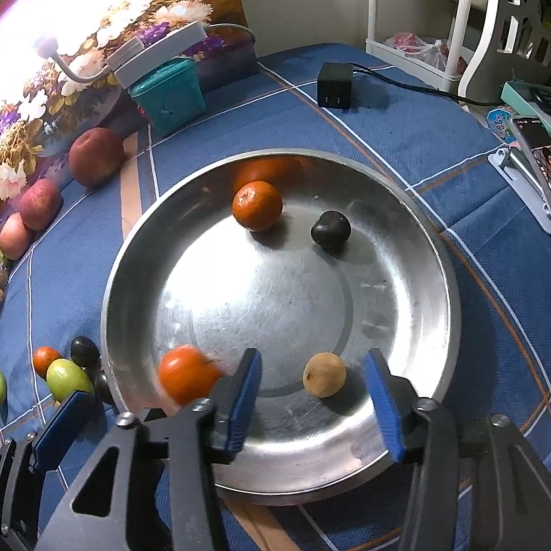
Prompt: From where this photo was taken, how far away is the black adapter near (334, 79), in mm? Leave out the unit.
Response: 218

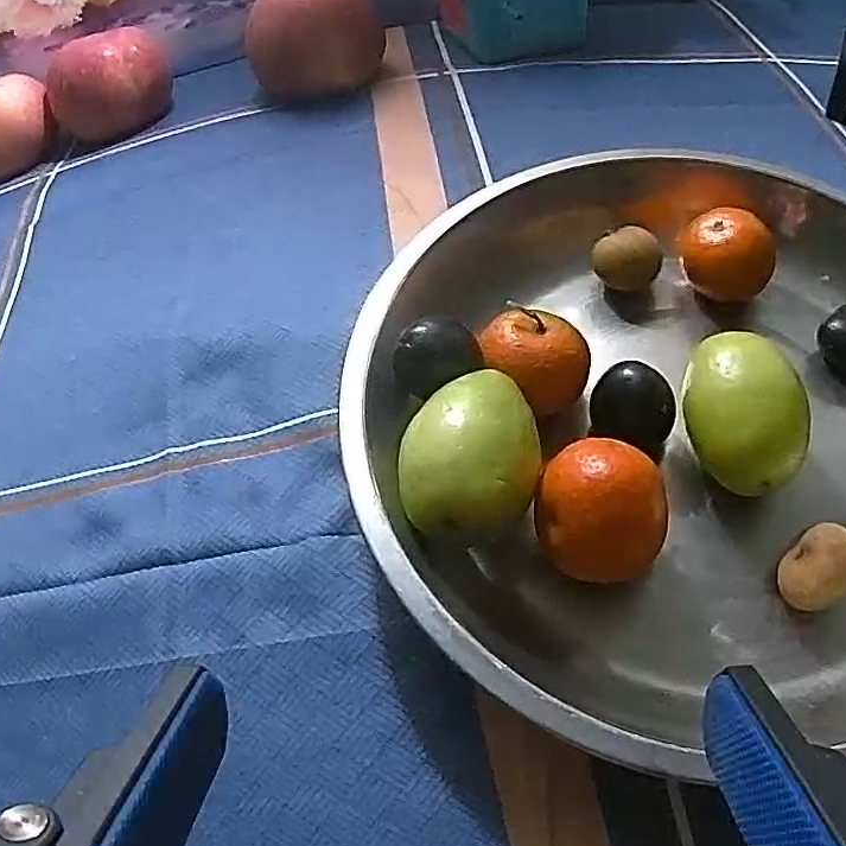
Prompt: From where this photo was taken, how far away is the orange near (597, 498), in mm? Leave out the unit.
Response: 187

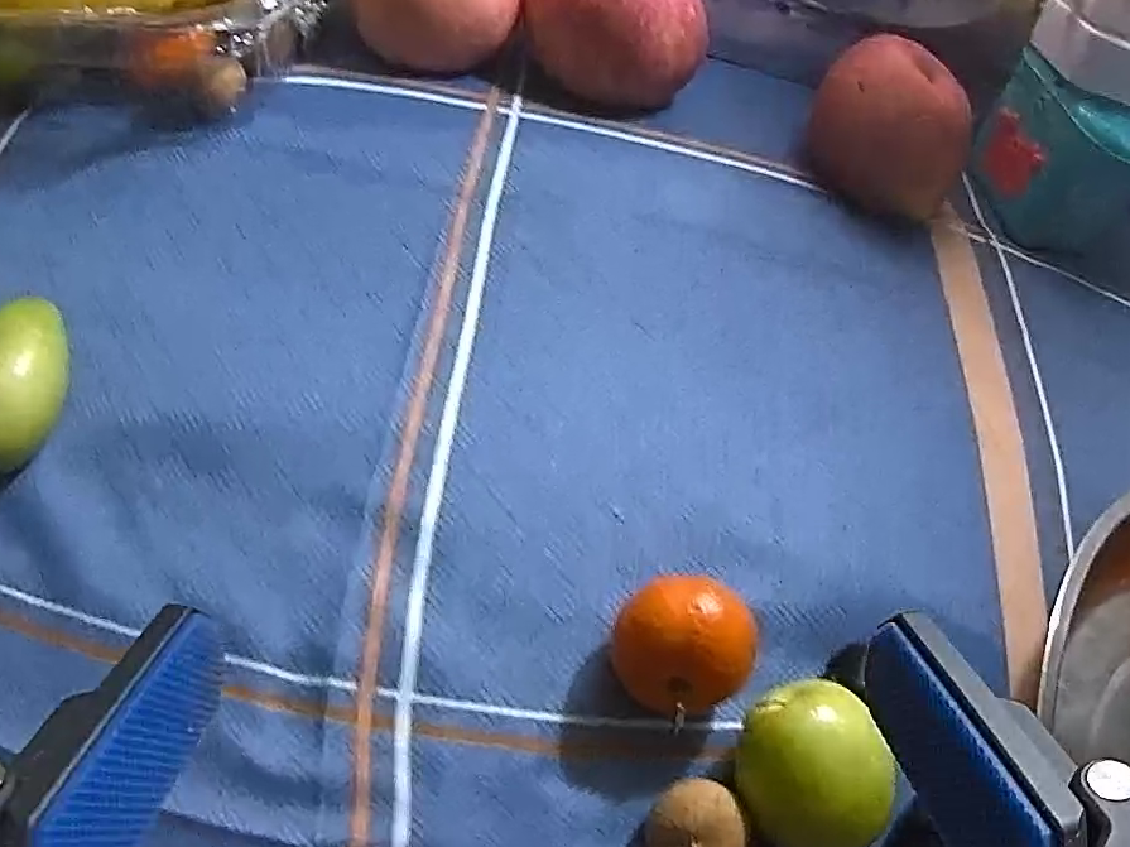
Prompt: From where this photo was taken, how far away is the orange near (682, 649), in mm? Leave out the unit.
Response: 173

